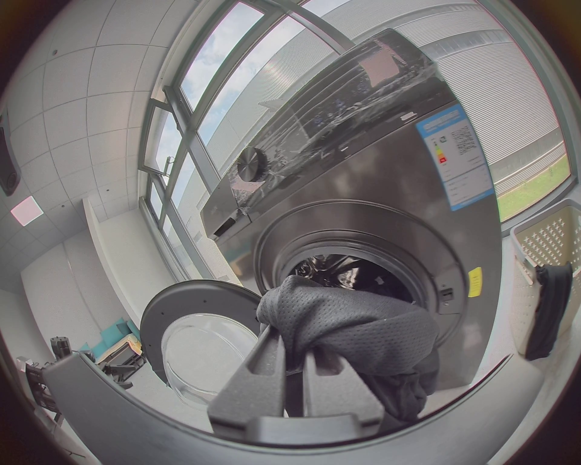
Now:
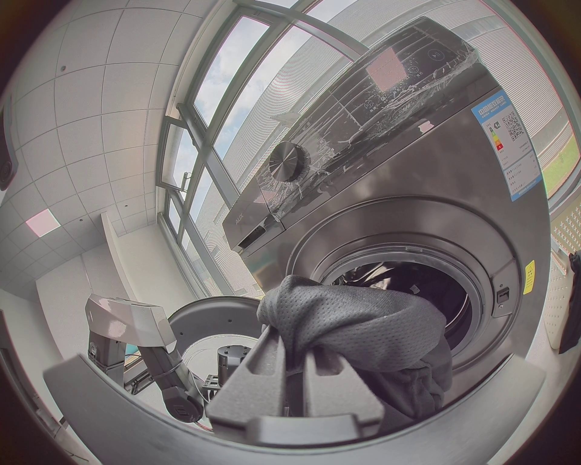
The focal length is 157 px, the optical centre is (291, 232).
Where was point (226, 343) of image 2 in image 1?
[202, 322]
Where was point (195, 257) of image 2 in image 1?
[176, 243]
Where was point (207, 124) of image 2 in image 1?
[192, 109]
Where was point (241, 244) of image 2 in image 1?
[215, 233]
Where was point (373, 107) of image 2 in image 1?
[321, 122]
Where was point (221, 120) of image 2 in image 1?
[207, 104]
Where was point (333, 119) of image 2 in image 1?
[289, 129]
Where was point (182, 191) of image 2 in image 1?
[165, 175]
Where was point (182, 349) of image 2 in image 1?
[163, 329]
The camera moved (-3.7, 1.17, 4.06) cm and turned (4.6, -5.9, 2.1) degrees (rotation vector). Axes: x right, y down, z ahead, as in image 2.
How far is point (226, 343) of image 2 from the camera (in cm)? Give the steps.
In image 1: (202, 322)
Lens distortion: too large to triangulate
Depth by eye ~ 28.5 cm
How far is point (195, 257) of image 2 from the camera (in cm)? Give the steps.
In image 1: (176, 243)
Lens distortion: too large to triangulate
Depth by eye ~ 287.7 cm
